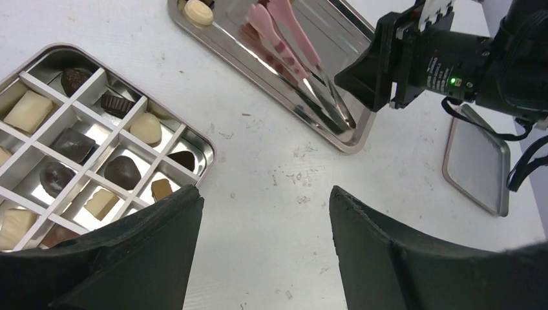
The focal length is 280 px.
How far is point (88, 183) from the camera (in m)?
0.266
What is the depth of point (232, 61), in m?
0.381
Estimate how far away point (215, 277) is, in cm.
31.8
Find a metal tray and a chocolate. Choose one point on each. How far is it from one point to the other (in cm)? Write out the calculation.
Metal tray: at (476, 163), depth ≈ 57.4 cm
Chocolate: at (57, 174), depth ≈ 24.7 cm
Offset in the image plane ≈ 61.5 cm
Depth offset = 57.4 - 24.7 = 32.7 cm
Straight-line distance = sqrt(offset in the image plane^2 + depth offset^2) = sqrt(61.5^2 + 32.7^2) = 69.7 cm
